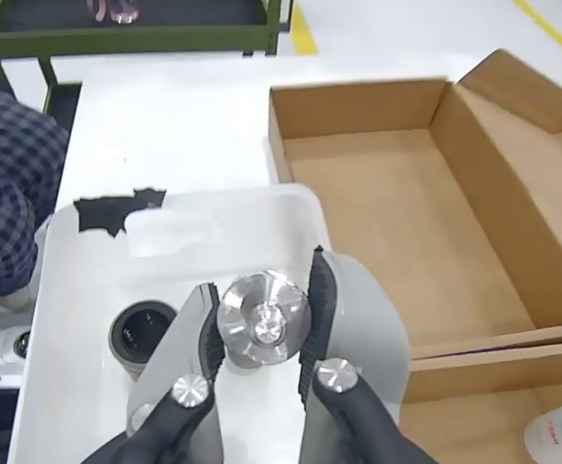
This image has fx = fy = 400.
camera-to-spot at (488, 104) distance - 485mm
farther object (the spot at (203, 78) | the spot at (472, 310)) - the spot at (203, 78)
greater camera distance (the spot at (544, 359), the spot at (249, 135)) - the spot at (249, 135)
nearer the camera, the spot at (365, 29) or the spot at (452, 240) - the spot at (452, 240)
straight-line distance the spot at (544, 359) to the spot at (249, 135) - 388mm
